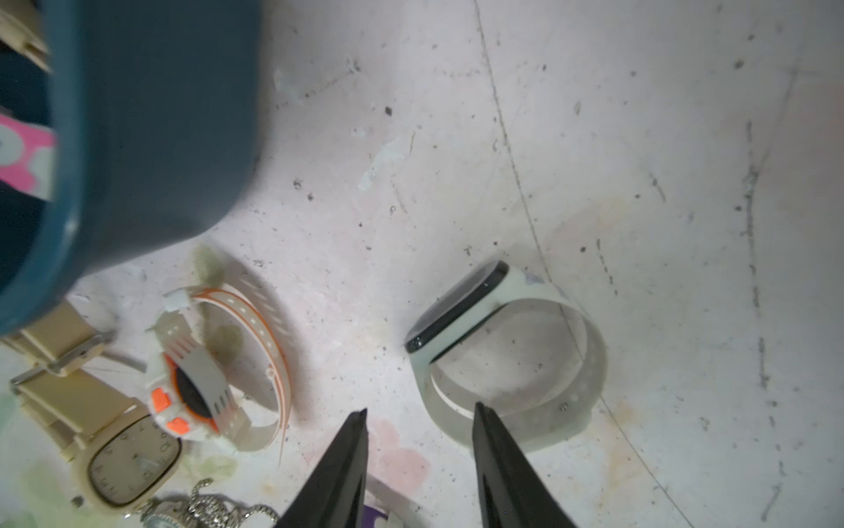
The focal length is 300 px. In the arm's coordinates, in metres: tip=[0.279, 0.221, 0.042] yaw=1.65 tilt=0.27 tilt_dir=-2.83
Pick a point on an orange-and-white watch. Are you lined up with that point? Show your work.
Orange-and-white watch: at (194, 408)
Going straight down, the gripper lands at: (421, 397)
Gap right in the picture ~ -0.082 m
Gap up in the picture ~ -0.002 m
Picture right, in the arm's axes = (cos(yaw), sin(yaw)) = (cos(1.65), sin(1.65)) = (-0.079, 0.997)
Picture up, in the arm's axes = (-sin(yaw), cos(yaw)) = (-0.997, -0.079)
Move = gap right * picture right + gap up * picture up = -0.082 * (-0.079, 0.997) + (-0.002) * (-0.997, -0.079) = (0.008, -0.082) m
New position = tip + move = (0.279, 0.221) + (0.008, -0.082) = (0.287, 0.139) m
Distance to move = sqrt(0.008**2 + (-0.082)**2) = 0.082 m
Lined up (within 0.02 m)? 0.082 >= 0.02, so no
